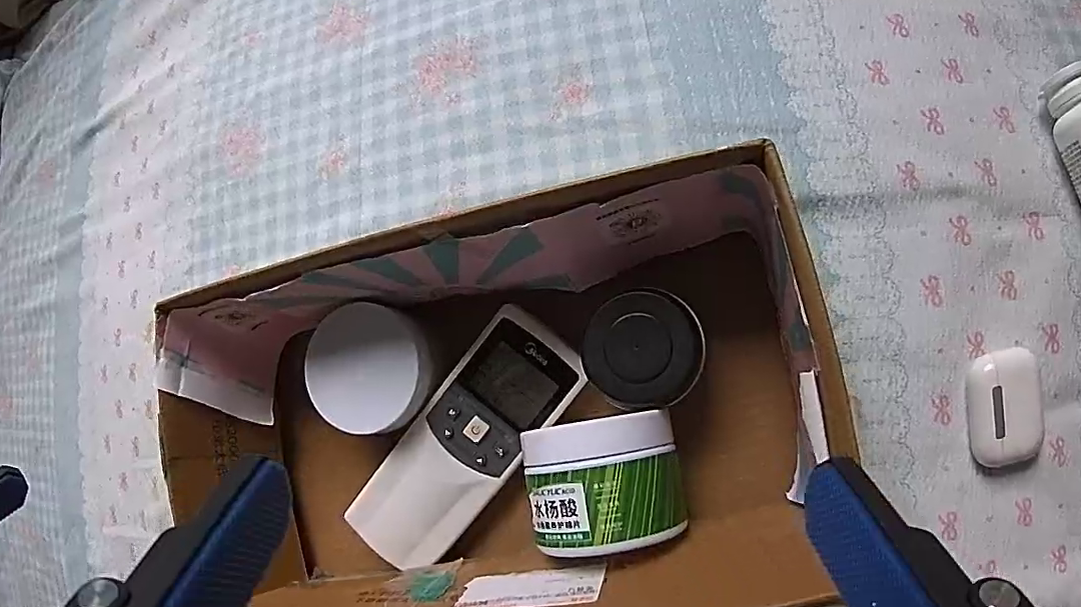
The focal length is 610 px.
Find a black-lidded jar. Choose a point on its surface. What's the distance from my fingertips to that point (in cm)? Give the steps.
Where the fingertips would meet: pixel (546, 440), depth ≈ 12.9 cm
Black-lidded jar: pixel (645, 348), depth ≈ 24.5 cm
Ahead = object depth - fingertip depth = 24.5 - 12.9 = 11.6 cm
Right of the fingertips ≈ 4.1 cm
Down from the fingertips ≈ -0.5 cm
Distance = sqrt(ahead^2 + right^2 + down^2) = sqrt(11.6^2 + 4.1^2 + (-0.5)^2) = 12.3 cm
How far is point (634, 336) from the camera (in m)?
0.248
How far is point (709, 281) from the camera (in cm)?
27.7
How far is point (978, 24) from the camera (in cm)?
27.5
